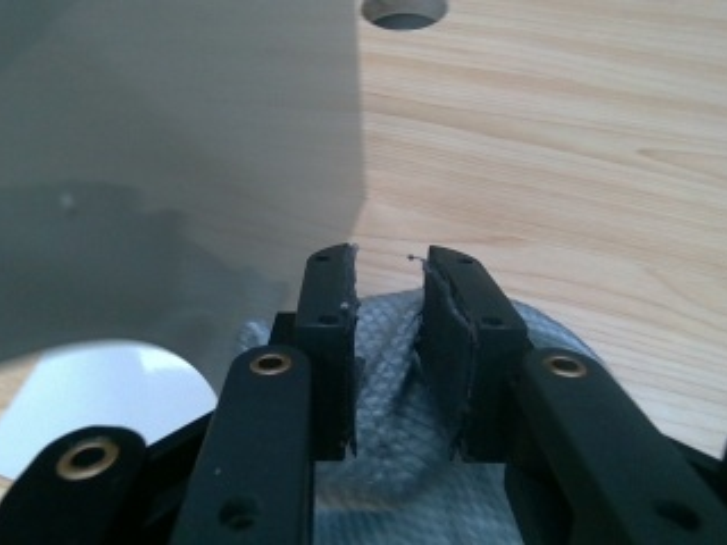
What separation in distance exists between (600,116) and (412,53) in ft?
0.32

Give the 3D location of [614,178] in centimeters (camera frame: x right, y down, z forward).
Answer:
(10.2, -3.8, 20.3)

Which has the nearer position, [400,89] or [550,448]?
[550,448]

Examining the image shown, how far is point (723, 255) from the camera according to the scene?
180 mm

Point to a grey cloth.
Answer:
[391,453]

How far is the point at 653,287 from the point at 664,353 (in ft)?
0.08

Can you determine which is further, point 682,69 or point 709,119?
point 682,69

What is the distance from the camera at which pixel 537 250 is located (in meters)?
0.18

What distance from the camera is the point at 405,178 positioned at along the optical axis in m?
0.21

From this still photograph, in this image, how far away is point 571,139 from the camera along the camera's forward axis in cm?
21.7

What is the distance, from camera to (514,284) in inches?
6.97

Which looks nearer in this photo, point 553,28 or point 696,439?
point 696,439

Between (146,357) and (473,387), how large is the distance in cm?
12.5

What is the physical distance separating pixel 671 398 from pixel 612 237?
0.204 ft

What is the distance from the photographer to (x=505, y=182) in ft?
0.67

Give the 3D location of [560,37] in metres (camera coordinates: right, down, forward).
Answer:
(0.103, -0.123, 0.260)

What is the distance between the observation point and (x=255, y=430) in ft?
0.20

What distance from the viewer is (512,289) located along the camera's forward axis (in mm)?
176
